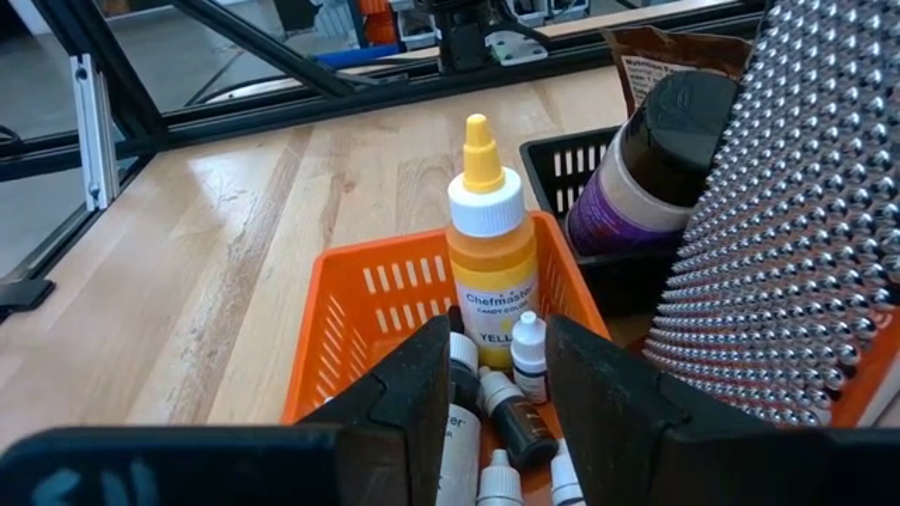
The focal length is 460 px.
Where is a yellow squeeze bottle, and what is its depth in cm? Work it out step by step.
Pixel: (492, 245)
Edges: (448, 246), (535, 236)
Apparent span = sqrt((535 - 448)^2 + (246 - 236)^2) = 88 px
True span: about 3.3 cm
Distance = focal length * true span / apparent span = 460 * 3.3 / 88 = 17.2 cm
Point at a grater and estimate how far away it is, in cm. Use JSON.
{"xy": [776, 332], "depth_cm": 10.4}
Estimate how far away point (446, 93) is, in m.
0.487
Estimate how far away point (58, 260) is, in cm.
36.3
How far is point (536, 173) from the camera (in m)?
0.276
